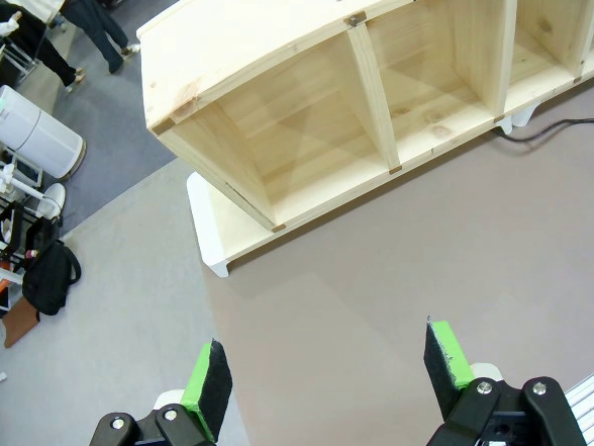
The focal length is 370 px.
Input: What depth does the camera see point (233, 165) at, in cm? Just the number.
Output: 46.2
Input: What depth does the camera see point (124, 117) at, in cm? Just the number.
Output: 233.8
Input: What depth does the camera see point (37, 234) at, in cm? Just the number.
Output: 218.0
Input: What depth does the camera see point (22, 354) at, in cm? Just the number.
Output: 193.2
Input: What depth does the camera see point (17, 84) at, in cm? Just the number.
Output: 385.2
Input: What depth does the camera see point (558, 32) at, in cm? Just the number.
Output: 42.7
